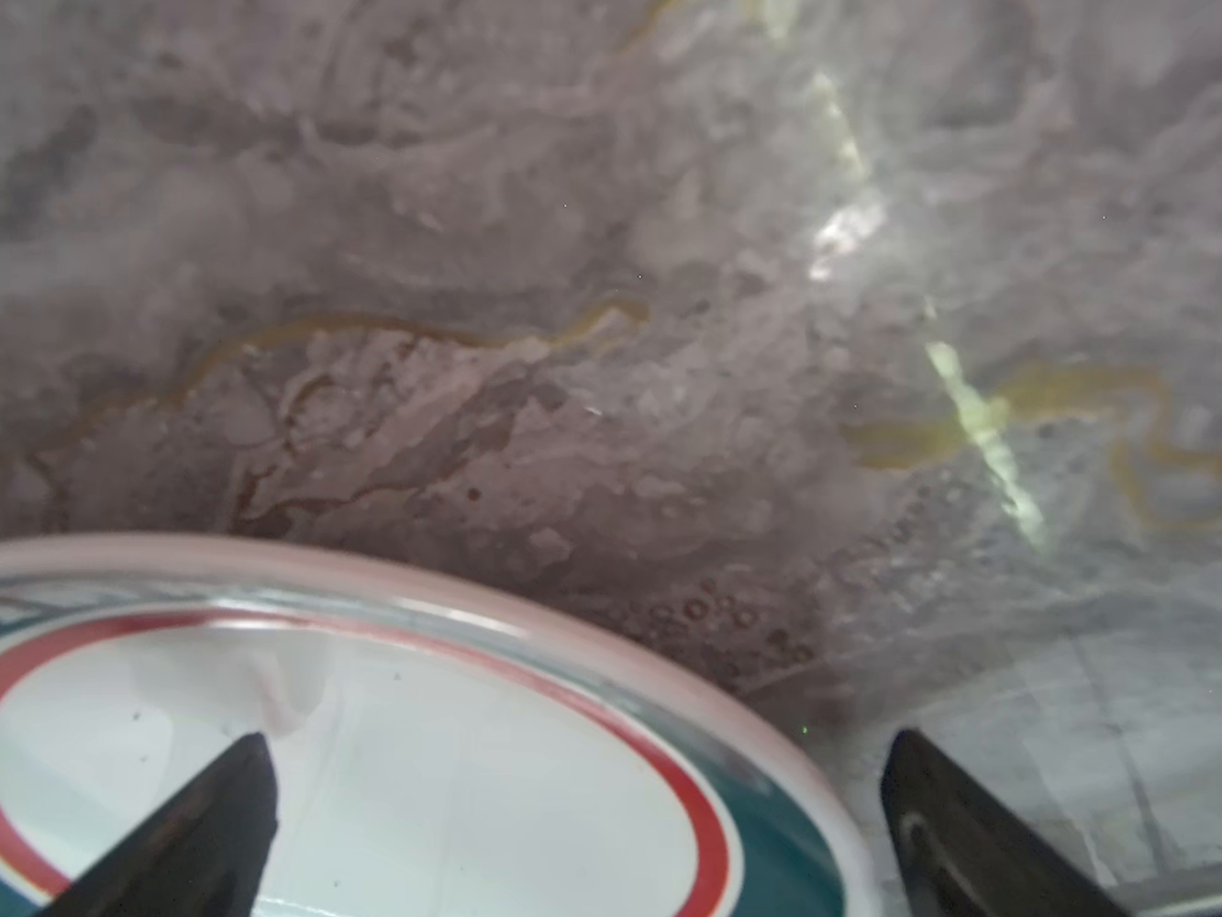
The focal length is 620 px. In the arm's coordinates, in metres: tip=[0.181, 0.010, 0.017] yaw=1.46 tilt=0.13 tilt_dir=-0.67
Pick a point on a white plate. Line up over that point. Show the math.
White plate: pixel (542, 810)
Spot straight below the gripper: (569, 746)
Gap right in the picture ≈ -0.006 m
Gap up in the picture ≈ -0.021 m
Picture right, in the arm's axes = (cos(yaw), sin(yaw)) = (cos(1.46), sin(1.46)) = (0.111, 0.994)
Picture up, in the arm's axes = (-sin(yaw), cos(yaw)) = (-0.994, 0.111)
Move = gap right · picture right + gap up · picture up = -0.006 · (0.111, 0.994) + (-0.021) · (-0.994, 0.111) = (0.020, -0.008) m
Goal = tip + move = (0.181, 0.010) + (0.020, -0.008) = (0.201, 0.002) m
Length of the move = √(0.020² + (-0.008)²) = 0.022 m
Lined up before the move (within 0.02 m)? 0.022 ≥ 0.02, so no
